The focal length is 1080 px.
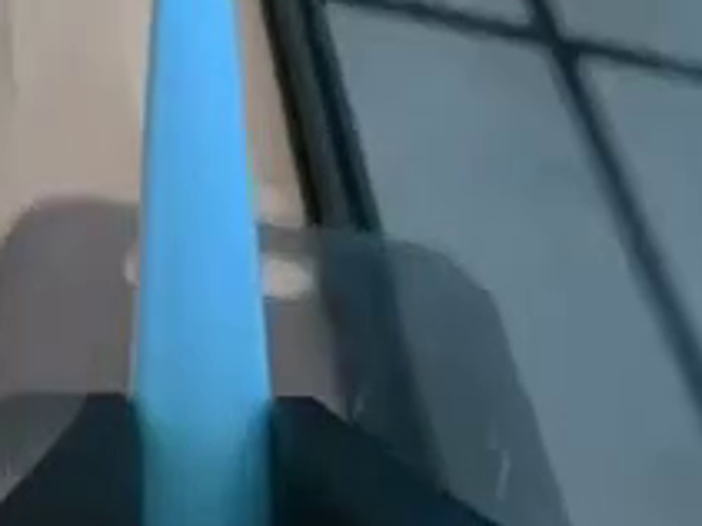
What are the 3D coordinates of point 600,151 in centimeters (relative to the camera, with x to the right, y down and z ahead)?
(42.9, -20.1, 208.6)

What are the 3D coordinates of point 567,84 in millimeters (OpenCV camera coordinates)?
(391, -337, 2184)

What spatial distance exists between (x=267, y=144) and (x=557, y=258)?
1457mm

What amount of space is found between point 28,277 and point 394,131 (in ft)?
5.344

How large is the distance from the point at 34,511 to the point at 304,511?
0.073ft

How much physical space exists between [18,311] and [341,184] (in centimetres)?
18.3

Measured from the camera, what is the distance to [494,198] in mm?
1874

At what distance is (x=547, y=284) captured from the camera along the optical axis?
5.910 ft

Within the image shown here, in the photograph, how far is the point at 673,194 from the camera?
2.098 meters

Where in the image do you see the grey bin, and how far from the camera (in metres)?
(387, 371), 0.293 metres

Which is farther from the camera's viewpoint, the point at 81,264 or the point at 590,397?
the point at 590,397

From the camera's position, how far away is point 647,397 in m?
1.740

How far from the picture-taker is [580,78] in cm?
221.8

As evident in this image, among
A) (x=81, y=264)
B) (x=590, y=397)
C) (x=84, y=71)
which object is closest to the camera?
(x=81, y=264)

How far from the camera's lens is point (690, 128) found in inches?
89.24

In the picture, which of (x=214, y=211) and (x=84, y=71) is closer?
(x=214, y=211)

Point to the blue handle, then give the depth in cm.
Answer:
[194, 497], 9.8 cm

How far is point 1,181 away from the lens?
364 millimetres

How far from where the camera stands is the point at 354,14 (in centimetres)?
203.8
